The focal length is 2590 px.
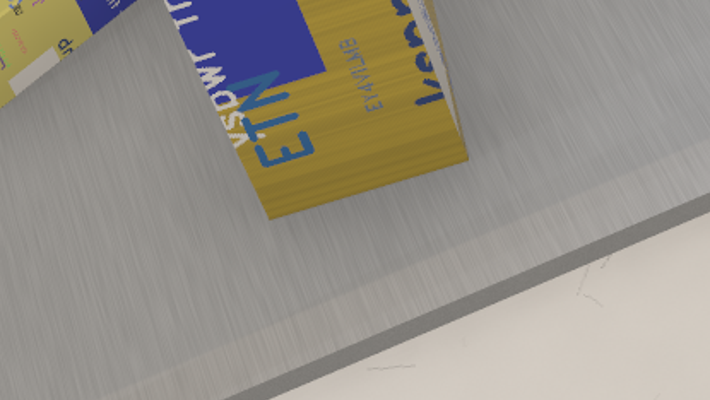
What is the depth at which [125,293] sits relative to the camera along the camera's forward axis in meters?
0.700

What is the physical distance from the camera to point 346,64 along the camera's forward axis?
0.663m

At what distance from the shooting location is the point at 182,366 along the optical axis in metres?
0.677

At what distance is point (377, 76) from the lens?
66.7 cm

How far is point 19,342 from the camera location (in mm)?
699

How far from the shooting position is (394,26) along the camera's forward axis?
0.656m

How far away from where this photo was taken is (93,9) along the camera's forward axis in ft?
2.517

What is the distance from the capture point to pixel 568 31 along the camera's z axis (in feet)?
2.350

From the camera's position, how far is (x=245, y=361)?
0.672 meters
